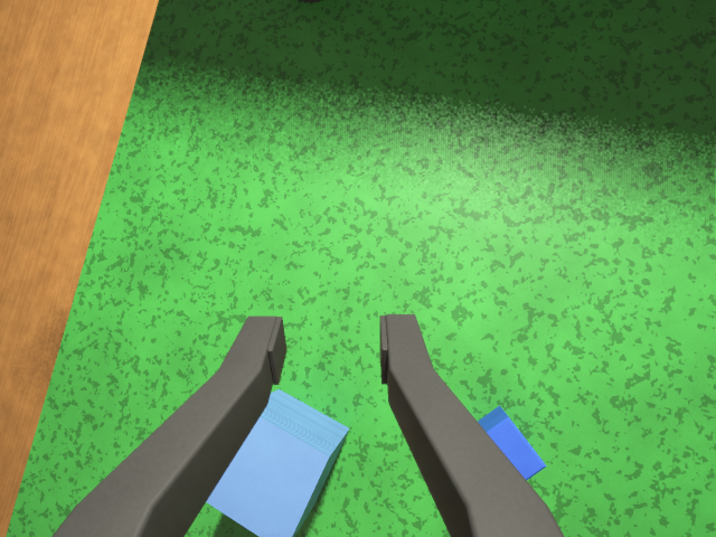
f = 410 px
(1) Quick one: depth of the cube at pixel column 511, row 442? Tell me briefly.
Solution: Estimated at 249 millimeters.
(2) i need the depth for the block at pixel column 280, row 468
Answer in a sentence.
Solution: The block at pixel column 280, row 468 sits about 246 millimeters away.
(3) distance from camera to the spot at column 714, row 161? Tell me briefly.
Solution: About 278 millimeters from the camera.
(4) From the camera, how far is the spot at column 35, row 364? Tell me briefly.
Solution: Roughly 1066 millimeters from the viewpoint.
(5) Depth reading at the spot at column 121, row 283? Tell me briefly.
Solution: Maybe 348 millimeters.
(6) Estimate the distance from the camera to the spot at column 665, row 439. Tell me briefly.
Solution: 265 millimeters or so.
(7) The block at pixel column 280, row 468 is how far from the cube at pixel column 511, row 442? Tell me briefly.
Solution: approx 140 millimeters
